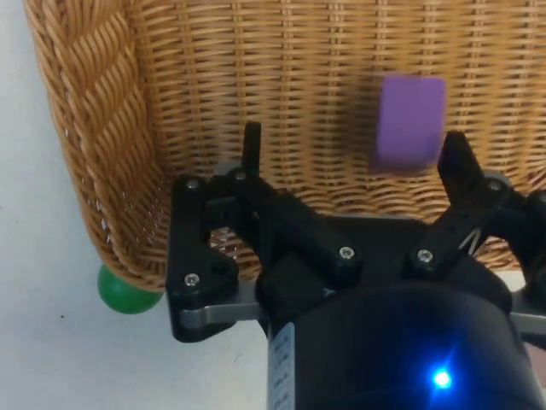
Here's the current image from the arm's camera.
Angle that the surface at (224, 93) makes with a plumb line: 87°
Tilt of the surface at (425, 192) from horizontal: 58°
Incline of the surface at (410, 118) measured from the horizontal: 32°
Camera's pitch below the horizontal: 57°
